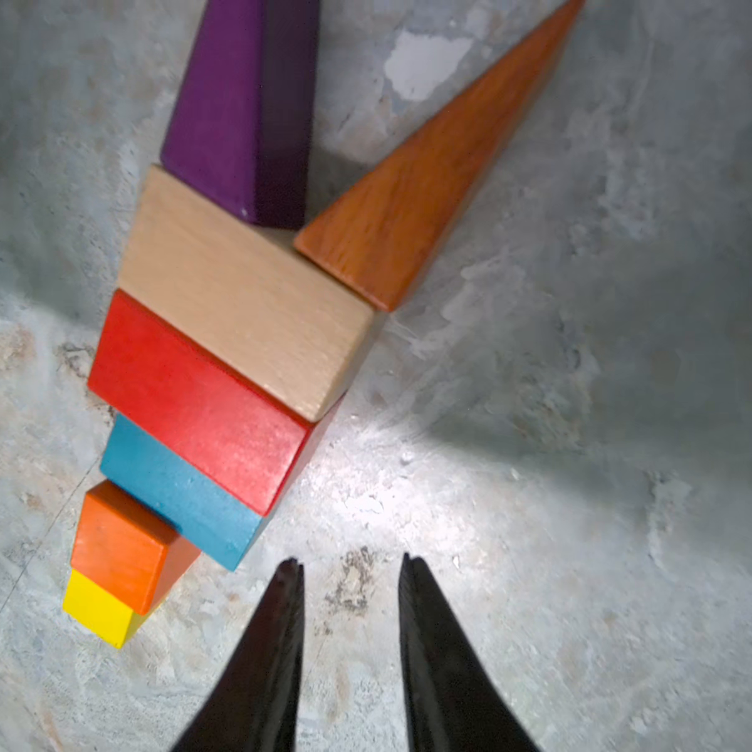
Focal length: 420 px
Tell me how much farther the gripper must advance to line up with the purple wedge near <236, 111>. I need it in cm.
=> 3.4 centimeters
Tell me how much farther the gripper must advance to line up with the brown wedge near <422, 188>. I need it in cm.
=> 2.5 centimeters
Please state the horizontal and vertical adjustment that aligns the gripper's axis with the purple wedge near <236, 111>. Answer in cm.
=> left by 2.2 centimeters; up by 9.3 centimeters
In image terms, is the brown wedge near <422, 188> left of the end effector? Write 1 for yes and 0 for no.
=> 0
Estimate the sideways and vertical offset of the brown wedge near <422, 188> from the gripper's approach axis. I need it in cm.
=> right by 1.4 centimeters; up by 8.1 centimeters
